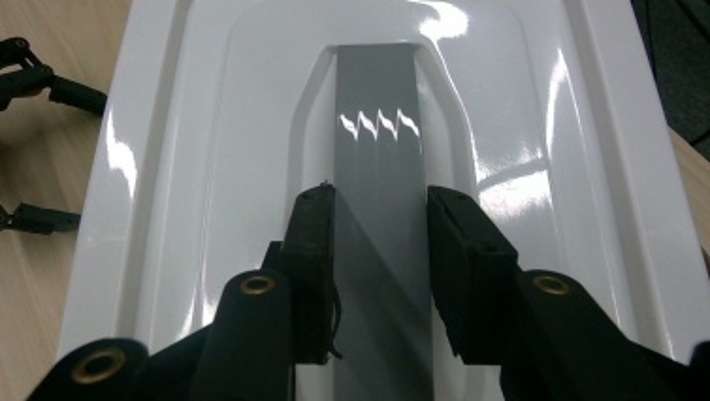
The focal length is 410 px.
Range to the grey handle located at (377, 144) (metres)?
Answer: ~0.120m
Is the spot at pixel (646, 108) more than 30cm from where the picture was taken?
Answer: no
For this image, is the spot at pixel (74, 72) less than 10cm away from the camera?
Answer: no
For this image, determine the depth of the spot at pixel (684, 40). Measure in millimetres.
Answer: ~1150mm
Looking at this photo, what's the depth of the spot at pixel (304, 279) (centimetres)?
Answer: ~7.6cm
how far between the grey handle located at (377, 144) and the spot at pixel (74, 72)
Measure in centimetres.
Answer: ~34.3cm
